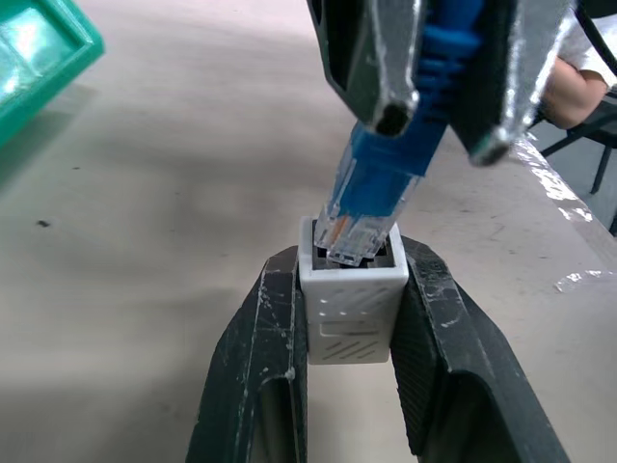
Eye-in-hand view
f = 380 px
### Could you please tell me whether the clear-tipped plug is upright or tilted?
The plug is tilted.

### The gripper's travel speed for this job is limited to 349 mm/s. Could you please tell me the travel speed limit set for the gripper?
The gripper's travel speed limit is 349 mm/s.

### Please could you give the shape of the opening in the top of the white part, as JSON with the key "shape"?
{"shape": "rectangular"}

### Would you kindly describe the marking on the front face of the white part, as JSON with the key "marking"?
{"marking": "diagonal lines"}

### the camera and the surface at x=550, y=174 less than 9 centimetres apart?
no

